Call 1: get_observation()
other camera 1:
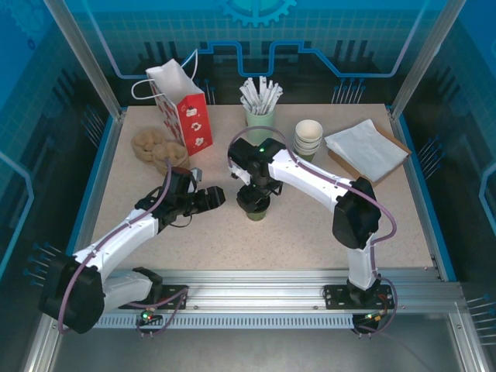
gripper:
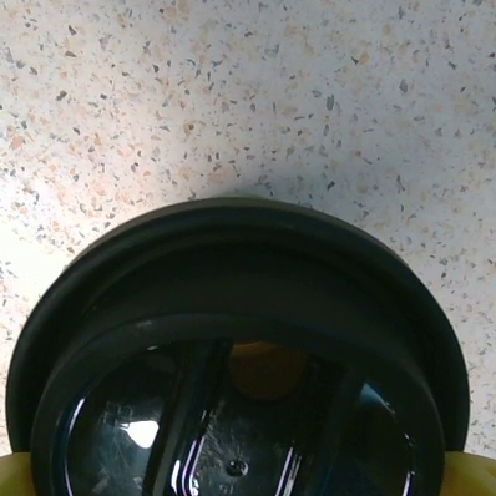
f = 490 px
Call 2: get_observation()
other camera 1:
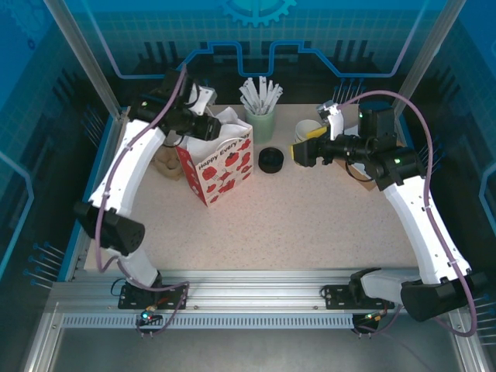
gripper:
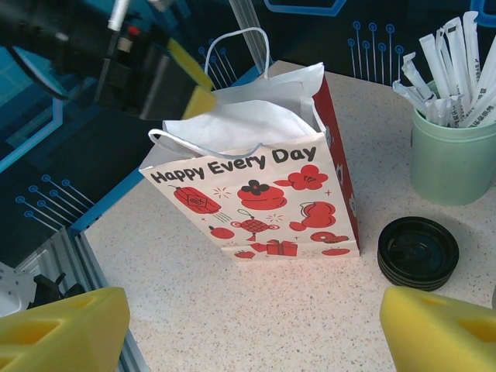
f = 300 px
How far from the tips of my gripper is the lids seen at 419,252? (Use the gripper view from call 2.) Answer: Approximately 0.370 metres.
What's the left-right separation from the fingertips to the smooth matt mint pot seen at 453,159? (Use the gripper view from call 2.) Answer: Roughly 0.253 metres right.
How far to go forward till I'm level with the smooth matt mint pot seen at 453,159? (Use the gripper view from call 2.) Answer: 0.287 metres along the approach axis.
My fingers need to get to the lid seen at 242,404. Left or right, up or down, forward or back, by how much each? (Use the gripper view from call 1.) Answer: The fingertips need to go 0.000 metres right, 0.021 metres up and 0.004 metres back.
